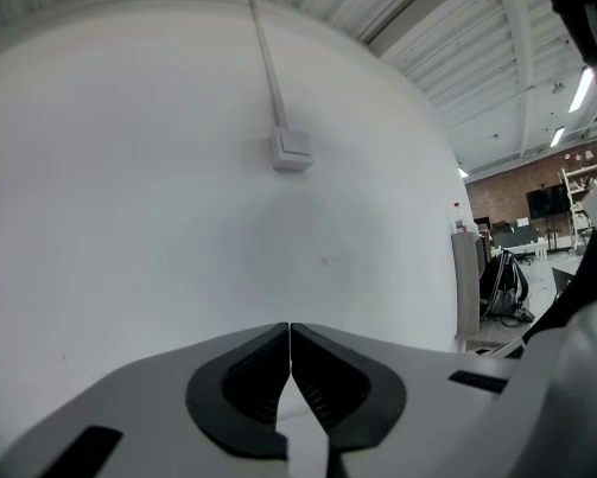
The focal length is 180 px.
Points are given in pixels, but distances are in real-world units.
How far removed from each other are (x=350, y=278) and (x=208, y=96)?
53.2 centimetres

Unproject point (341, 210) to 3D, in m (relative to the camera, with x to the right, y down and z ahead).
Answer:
(0.105, -0.070, 0.432)

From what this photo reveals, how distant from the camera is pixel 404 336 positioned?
1.654 feet

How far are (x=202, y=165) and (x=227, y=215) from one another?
10.6cm

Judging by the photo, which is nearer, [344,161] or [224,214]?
[224,214]

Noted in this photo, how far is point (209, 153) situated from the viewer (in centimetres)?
29.5

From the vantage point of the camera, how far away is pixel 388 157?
59.7 cm

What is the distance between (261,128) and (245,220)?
21.8 cm

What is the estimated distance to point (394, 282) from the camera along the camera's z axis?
1.651 ft

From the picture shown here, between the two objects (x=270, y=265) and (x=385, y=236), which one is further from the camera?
(x=385, y=236)

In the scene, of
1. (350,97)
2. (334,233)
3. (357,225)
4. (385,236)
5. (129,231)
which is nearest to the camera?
(129,231)

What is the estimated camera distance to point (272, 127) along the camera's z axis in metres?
0.371

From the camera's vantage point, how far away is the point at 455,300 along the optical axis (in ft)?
2.569

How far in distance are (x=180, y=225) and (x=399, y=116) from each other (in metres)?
1.074

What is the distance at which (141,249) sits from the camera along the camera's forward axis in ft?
0.732

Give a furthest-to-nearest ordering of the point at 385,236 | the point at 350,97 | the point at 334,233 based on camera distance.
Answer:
the point at 350,97 > the point at 385,236 > the point at 334,233

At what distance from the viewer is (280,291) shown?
1.077 feet

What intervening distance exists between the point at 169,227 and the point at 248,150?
21.4 cm

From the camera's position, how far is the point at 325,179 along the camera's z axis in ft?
1.387

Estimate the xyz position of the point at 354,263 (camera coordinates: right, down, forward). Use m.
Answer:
(0.137, 0.062, 0.429)

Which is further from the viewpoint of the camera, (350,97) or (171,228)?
(350,97)

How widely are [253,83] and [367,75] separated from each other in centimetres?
73.6

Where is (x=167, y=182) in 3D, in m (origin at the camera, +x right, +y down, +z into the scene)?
(-0.221, -0.097, 0.254)
